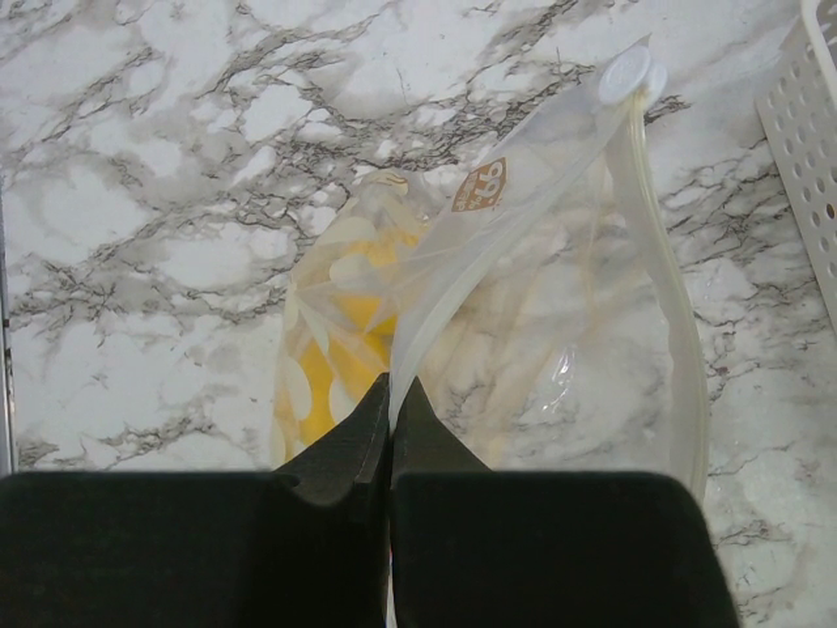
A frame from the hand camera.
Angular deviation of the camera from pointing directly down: 14°
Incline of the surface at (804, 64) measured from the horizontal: 83°
